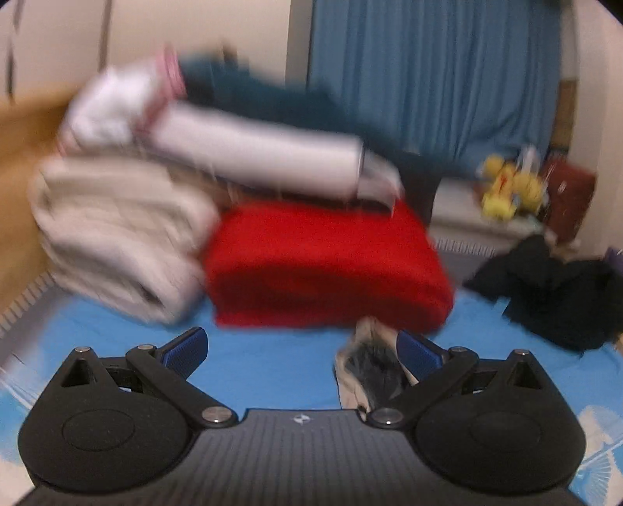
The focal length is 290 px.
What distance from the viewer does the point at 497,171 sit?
1068 mm

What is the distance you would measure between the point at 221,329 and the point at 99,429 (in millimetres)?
633

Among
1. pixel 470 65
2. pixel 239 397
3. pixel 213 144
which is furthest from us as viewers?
pixel 470 65

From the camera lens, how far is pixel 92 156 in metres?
0.52

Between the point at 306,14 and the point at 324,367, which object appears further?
the point at 306,14

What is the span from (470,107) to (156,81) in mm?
1654

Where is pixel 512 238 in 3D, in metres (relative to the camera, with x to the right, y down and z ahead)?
(0.862, -0.088, 0.977)

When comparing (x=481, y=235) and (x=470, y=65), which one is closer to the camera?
(x=481, y=235)

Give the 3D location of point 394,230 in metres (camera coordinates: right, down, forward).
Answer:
(0.200, -0.064, 0.625)

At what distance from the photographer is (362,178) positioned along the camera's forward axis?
25.10 inches

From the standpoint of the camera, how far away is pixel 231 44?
2.552ft

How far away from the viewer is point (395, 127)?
1.48 meters

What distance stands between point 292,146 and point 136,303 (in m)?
0.50

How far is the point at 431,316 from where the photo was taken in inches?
23.31

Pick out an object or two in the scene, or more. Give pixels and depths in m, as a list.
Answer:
- red folded blanket [322, 265]: 0.527 m
- hood [368, 368]: 0.517 m
- blue bed sheet [264, 362]: 0.580 m
- black garment [552, 295]: 0.668 m

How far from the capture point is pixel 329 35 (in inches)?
48.90

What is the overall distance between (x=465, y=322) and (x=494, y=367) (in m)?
0.74

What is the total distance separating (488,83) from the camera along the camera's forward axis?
1265mm
